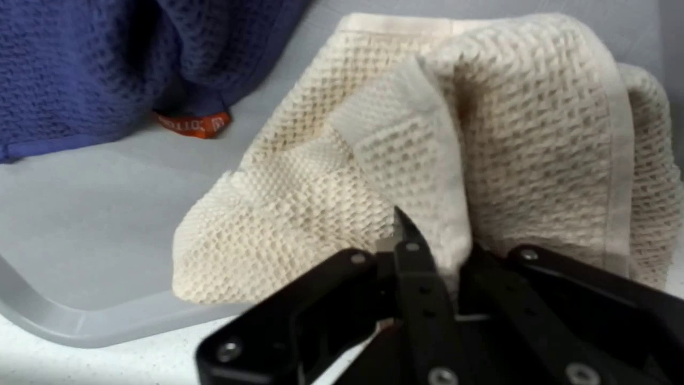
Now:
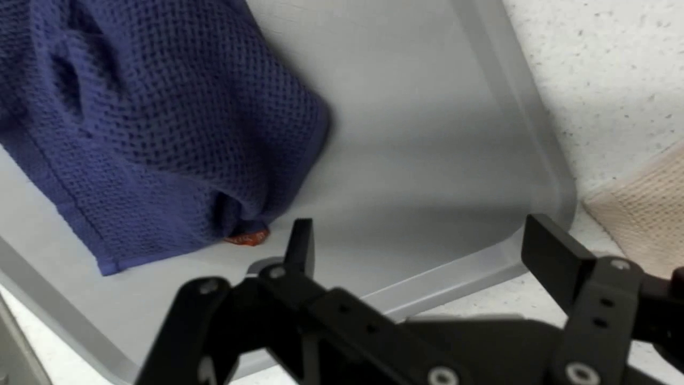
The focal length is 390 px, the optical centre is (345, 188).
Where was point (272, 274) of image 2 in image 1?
on the gripper
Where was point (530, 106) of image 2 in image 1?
out of view
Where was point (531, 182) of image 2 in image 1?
[662, 69]
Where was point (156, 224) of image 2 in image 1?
[58, 86]
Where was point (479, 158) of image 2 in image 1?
[586, 17]
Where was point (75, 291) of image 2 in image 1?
out of view
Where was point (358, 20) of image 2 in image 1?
out of view
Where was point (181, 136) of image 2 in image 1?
out of view
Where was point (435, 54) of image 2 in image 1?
out of view
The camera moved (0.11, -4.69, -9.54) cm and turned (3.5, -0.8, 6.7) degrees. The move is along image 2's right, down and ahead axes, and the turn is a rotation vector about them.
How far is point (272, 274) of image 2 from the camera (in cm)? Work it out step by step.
Same point in image 1: it moves with the camera, so can't triangulate
Depth ≈ 11.1 cm
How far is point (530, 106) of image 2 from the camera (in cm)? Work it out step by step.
Same point in image 1: out of view, so can't triangulate
Depth ≈ 22.0 cm
